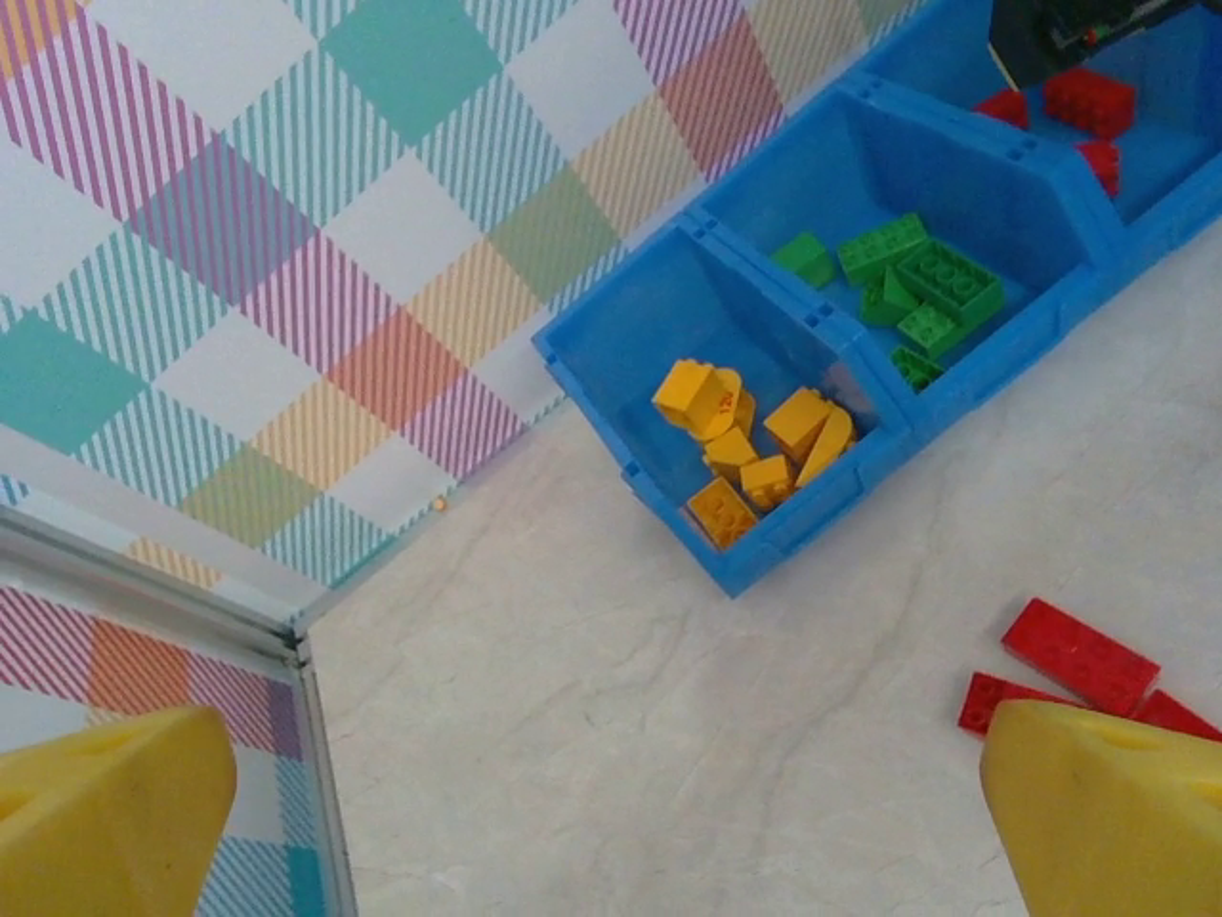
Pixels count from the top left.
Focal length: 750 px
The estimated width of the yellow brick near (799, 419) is 45 millimeters.
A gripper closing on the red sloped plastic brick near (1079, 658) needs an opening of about 34 millimeters.
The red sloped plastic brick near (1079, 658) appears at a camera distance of 379 millimeters.
